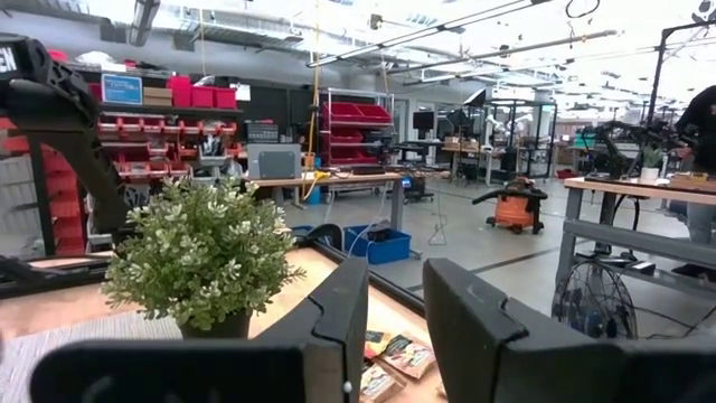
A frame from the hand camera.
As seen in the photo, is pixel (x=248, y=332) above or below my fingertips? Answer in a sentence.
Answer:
Pixel (x=248, y=332) appears below the fingertips in the photo.
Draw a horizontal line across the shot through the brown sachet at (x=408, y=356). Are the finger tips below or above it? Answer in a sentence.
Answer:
In the shot, the finger tips are above the brown sachet at (x=408, y=356).
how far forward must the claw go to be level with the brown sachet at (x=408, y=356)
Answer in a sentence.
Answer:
Along the gripper's pointing direction, the brown sachet at (x=408, y=356) lies ahead of the fingertips by 0.250m.
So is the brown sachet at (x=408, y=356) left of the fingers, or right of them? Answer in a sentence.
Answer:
Horizontally, the brown sachet at (x=408, y=356) is offset from the gripper to the right.
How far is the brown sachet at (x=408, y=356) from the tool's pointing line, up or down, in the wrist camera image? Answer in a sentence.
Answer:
Seen from the wrist camera, the brown sachet at (x=408, y=356) sits off the gripper axis vertically, at 0.272m down.
